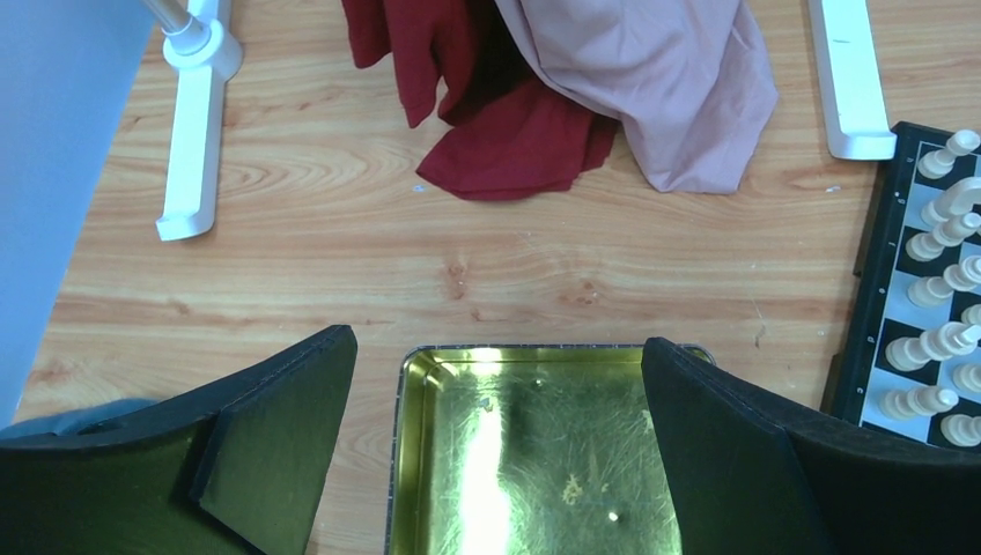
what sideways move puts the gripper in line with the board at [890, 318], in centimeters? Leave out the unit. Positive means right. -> 22.8
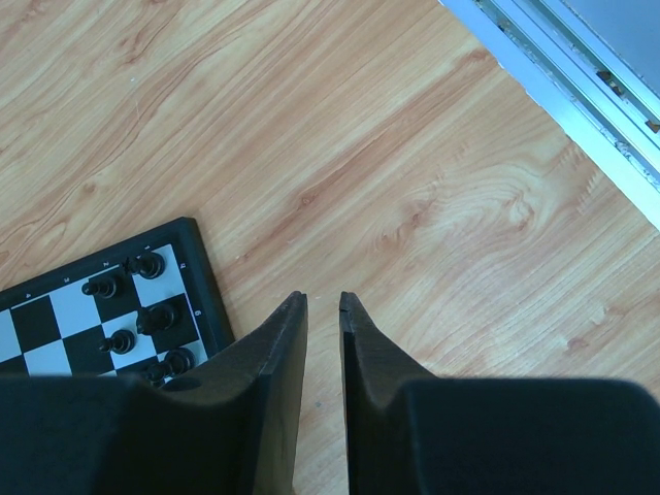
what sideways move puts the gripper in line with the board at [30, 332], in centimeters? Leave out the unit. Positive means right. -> -20.6
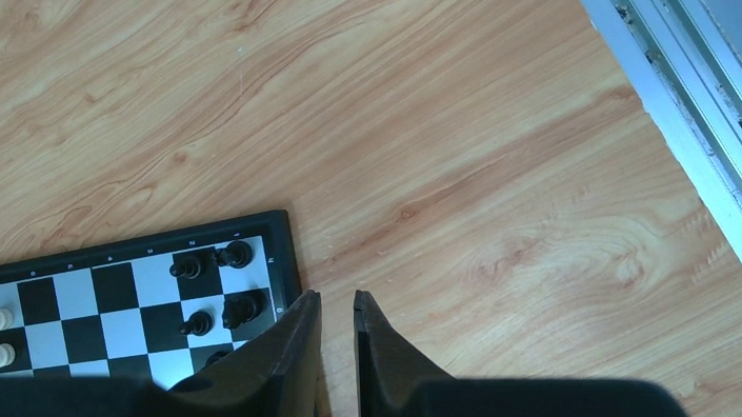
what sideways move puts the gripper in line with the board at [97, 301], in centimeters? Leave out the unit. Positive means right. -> -17.2
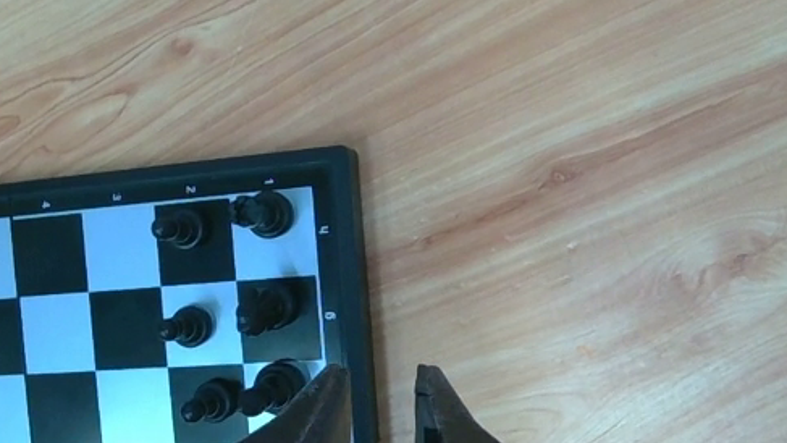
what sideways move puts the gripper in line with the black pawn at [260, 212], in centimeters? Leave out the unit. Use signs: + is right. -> -4.6
